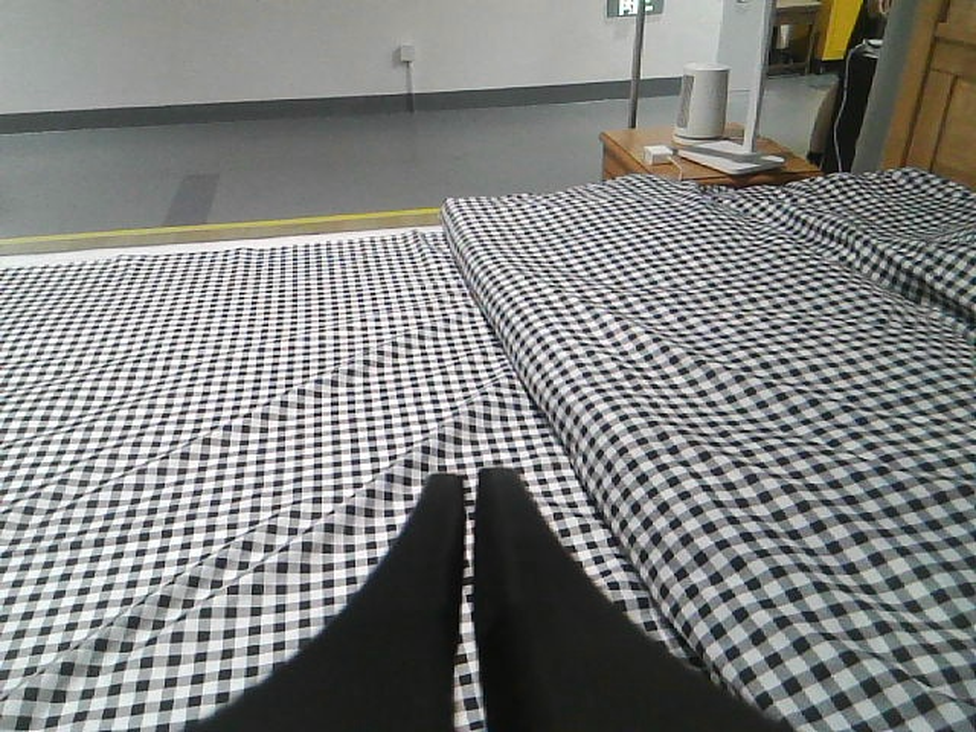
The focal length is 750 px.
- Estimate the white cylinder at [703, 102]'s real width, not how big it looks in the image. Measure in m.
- Roughly 0.114 m
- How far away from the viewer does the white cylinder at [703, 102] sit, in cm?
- Roughly 194.4 cm
